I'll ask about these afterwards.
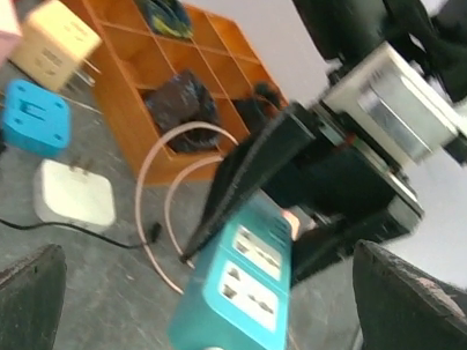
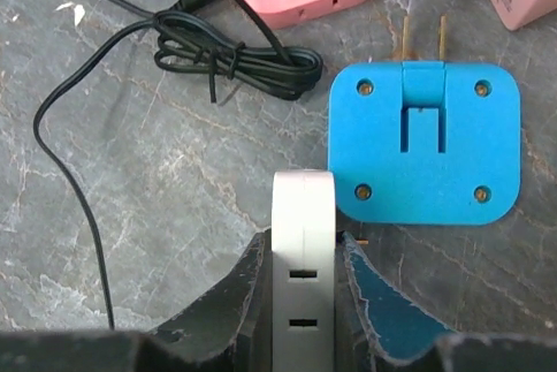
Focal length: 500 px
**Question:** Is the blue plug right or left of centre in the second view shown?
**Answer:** right

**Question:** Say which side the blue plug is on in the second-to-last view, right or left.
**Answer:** left

